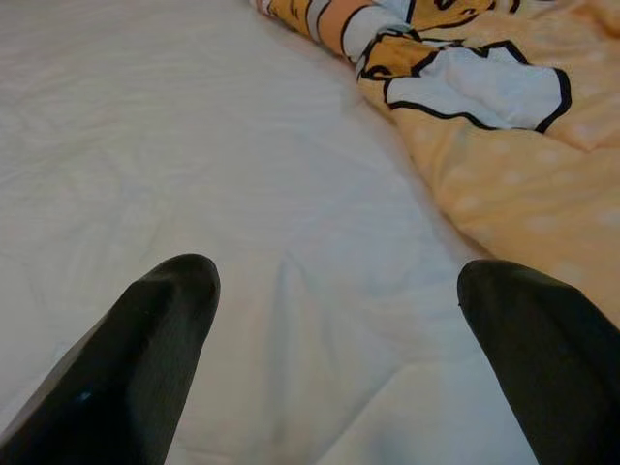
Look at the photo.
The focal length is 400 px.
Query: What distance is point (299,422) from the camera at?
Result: The depth is 0.189 m.
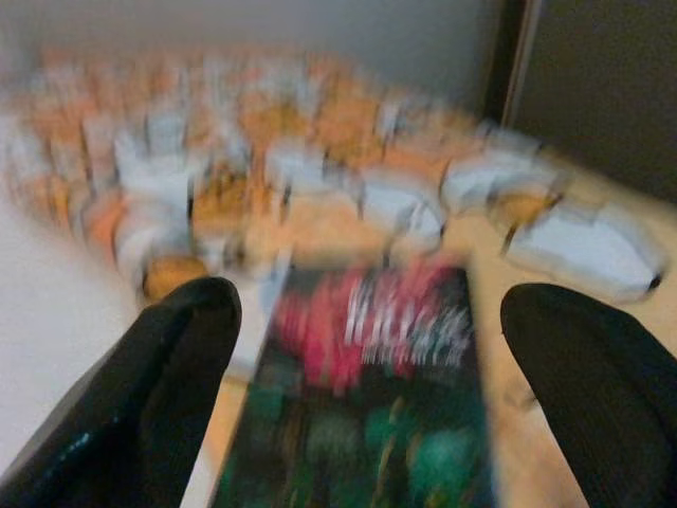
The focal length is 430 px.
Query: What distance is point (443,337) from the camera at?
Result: The depth is 0.277 m.
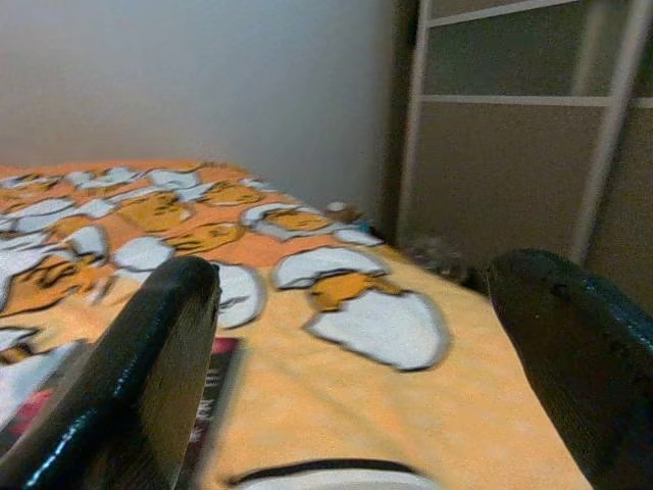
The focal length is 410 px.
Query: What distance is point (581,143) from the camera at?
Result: The depth is 0.964 m.
